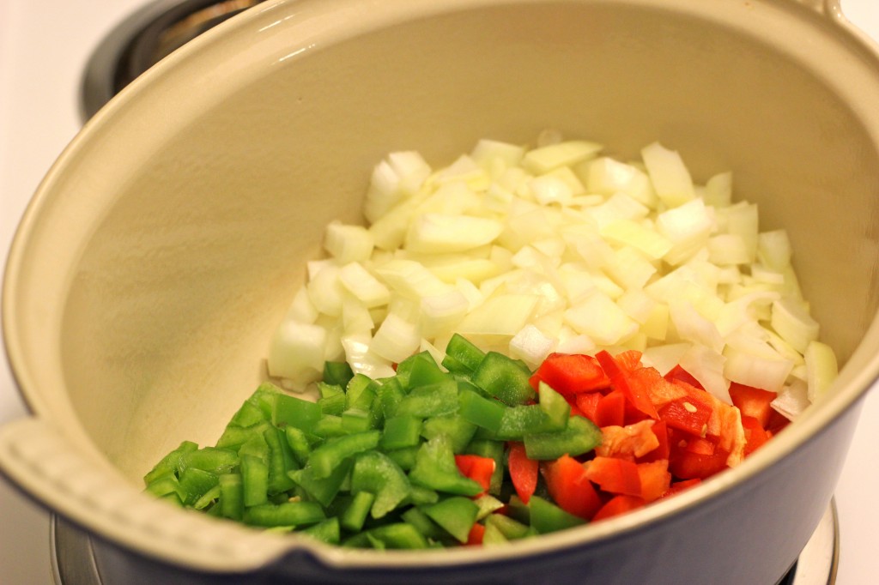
- Give the depth of point (x=717, y=197) relative to the camera. Measure in inches. Round it. Reply in plain English.
- Looking through the camera, point (x=717, y=197) is about 15 inches away.
- closer one? the green pepper piece @ (x=284, y=514) / point (x=442, y=166)
Reply in plain English.
- The green pepper piece @ (x=284, y=514) and point (x=442, y=166) differ in depth, and the closer of them is the green pepper piece @ (x=284, y=514).
- Estimate the camera's range to the red pepper piece @ (x=571, y=374). Measure in inches. Round it. Reply in plain English.
- In camera coordinates, the red pepper piece @ (x=571, y=374) has a depth of 13 inches.
- What depth does the camera see point (x=203, y=213) at in inches? Round it. Reply in plain English.
- Seen from the camera, point (x=203, y=213) lies at a depth of 14 inches.
